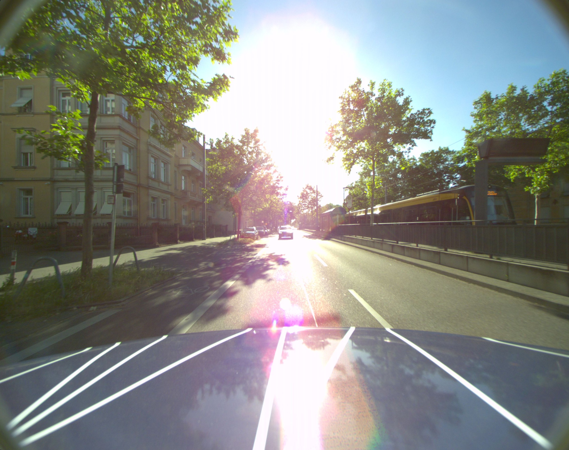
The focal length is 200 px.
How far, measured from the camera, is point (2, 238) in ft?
33.3

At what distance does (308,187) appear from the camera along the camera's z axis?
146 feet

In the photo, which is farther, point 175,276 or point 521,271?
point 175,276

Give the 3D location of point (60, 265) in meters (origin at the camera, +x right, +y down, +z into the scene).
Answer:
(-10.06, 1.73, 8.93)

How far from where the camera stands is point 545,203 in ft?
104

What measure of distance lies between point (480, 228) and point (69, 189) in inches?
979

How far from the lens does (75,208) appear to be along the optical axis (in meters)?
15.8

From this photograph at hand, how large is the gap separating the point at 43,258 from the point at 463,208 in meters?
22.5

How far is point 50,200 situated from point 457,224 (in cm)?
2808

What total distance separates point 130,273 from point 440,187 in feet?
164

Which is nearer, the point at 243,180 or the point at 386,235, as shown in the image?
the point at 386,235

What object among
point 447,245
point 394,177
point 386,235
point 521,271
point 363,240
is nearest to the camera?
point 521,271

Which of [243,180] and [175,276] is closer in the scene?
[175,276]

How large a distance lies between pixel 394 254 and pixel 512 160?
16.4ft

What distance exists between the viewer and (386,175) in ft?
156

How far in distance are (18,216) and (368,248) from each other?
26.2 metres

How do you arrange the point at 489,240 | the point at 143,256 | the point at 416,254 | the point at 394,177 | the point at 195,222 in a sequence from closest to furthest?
the point at 489,240
the point at 416,254
the point at 143,256
the point at 195,222
the point at 394,177

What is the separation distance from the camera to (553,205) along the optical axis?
30.6 m

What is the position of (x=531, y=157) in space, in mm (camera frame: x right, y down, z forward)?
(6911, -1956, 5607)

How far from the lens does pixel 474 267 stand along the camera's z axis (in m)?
5.33

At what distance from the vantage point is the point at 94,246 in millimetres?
14684

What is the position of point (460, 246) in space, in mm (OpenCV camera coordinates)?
(5149, 560, 5891)

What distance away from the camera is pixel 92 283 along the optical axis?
4.83 meters
